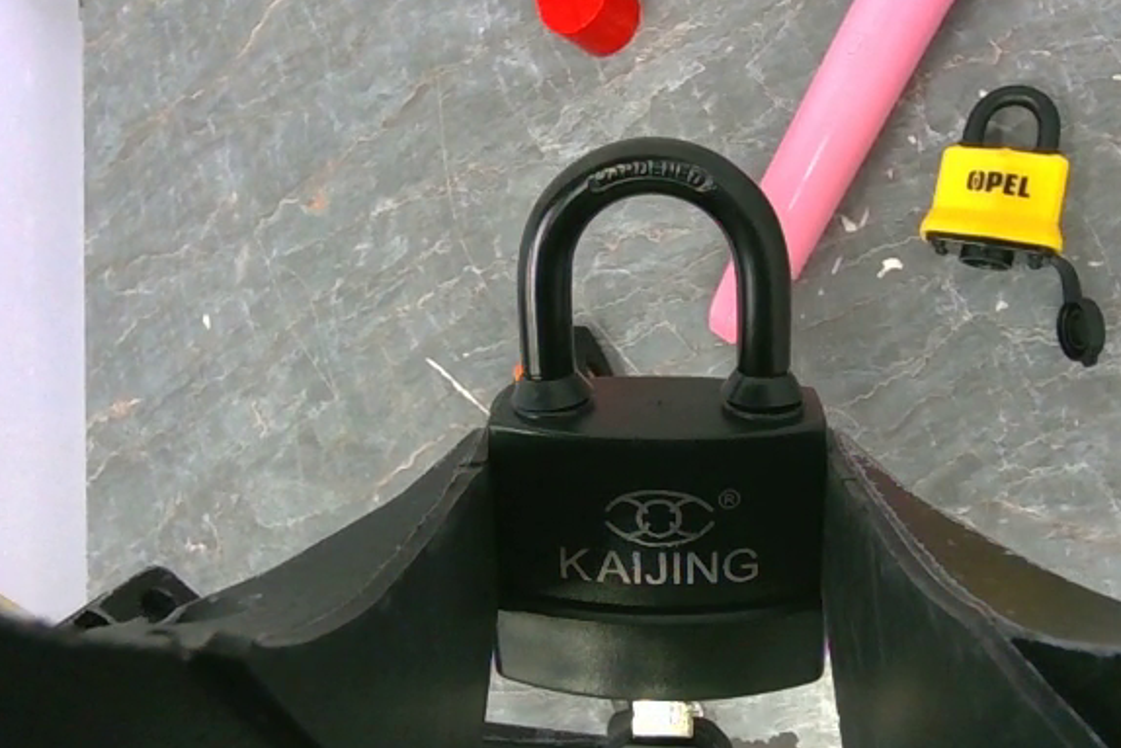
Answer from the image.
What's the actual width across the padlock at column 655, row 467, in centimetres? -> 5.1 cm, roughly.
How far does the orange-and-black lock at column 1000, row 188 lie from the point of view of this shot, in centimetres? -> 30.1 cm or so.
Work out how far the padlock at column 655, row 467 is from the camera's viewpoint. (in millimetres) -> Looks like 125 mm.
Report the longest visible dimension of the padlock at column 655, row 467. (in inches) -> It measures roughly 3.4 in.
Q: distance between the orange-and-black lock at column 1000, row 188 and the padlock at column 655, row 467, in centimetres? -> It comes to 22.6 cm.
